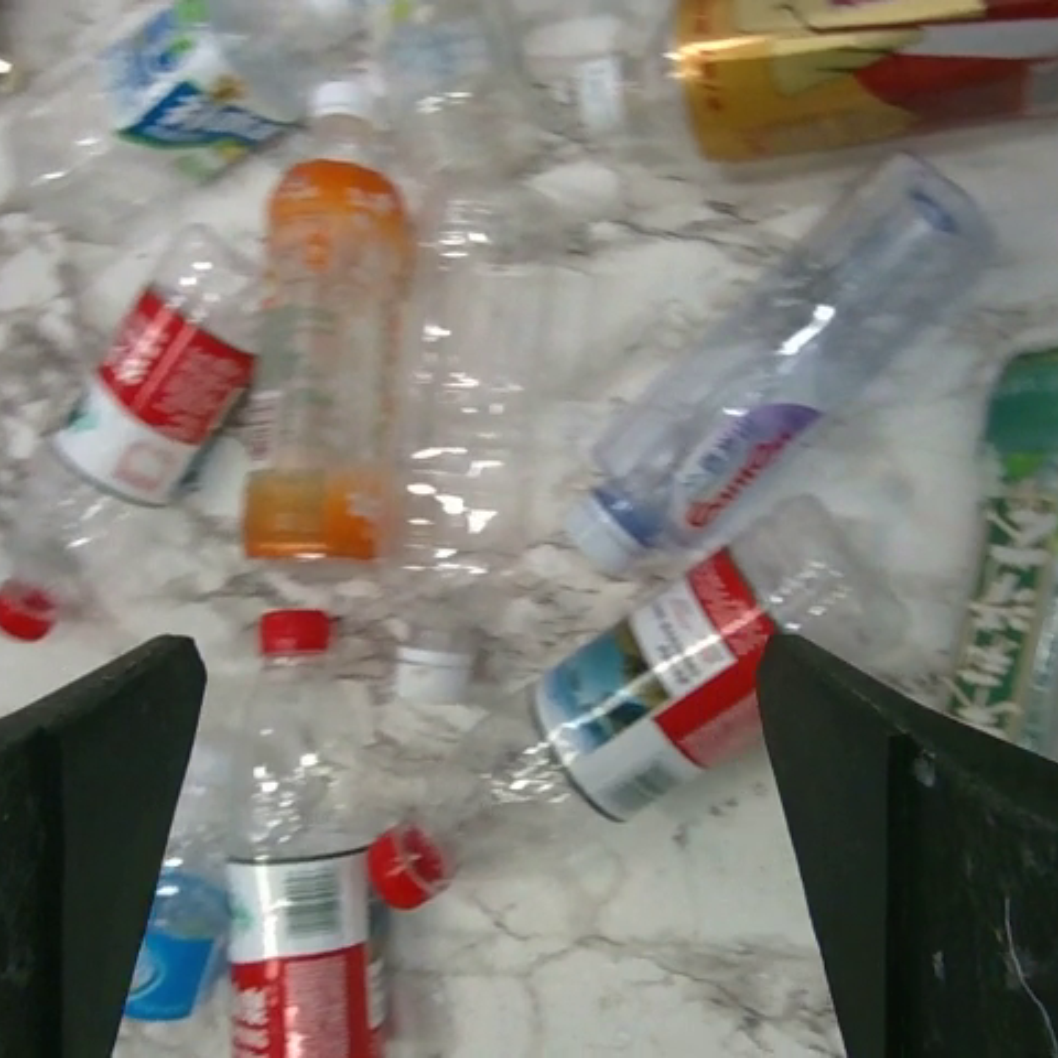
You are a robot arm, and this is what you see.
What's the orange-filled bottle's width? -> 0.057 meters
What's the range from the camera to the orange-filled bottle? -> 0.395 meters
